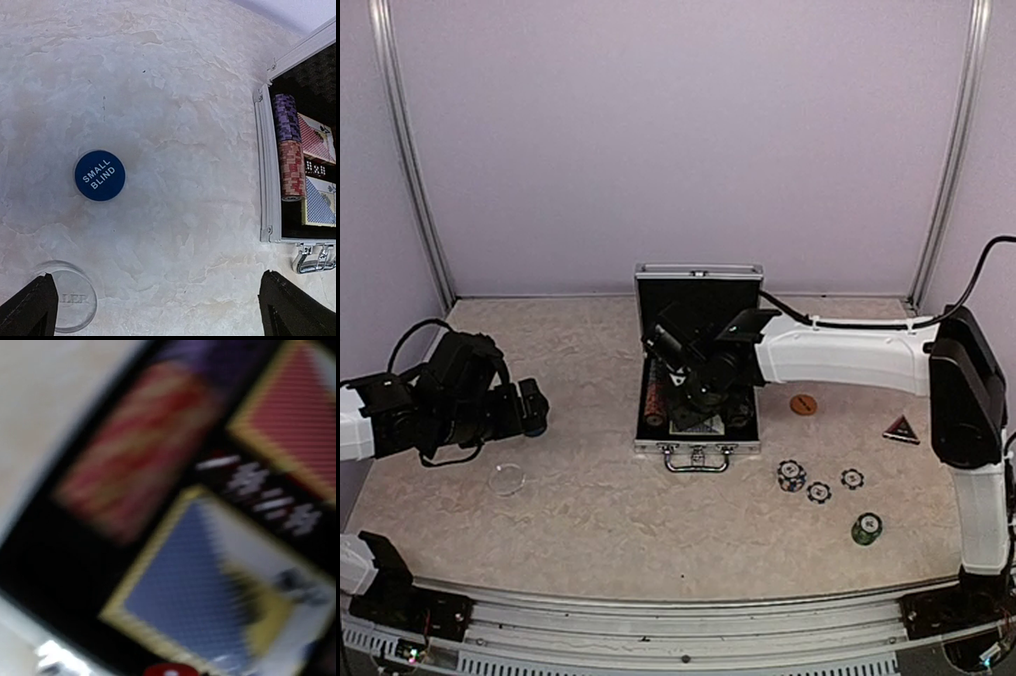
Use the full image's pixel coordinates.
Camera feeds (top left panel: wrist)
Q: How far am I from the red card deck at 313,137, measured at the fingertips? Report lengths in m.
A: approximately 0.325 m
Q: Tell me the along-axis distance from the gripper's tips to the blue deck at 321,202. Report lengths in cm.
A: approximately 16.3 cm
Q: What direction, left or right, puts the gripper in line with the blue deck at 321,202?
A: right
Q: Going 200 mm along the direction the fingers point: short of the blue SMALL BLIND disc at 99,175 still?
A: no
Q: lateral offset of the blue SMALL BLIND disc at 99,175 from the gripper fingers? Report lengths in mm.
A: left 52 mm
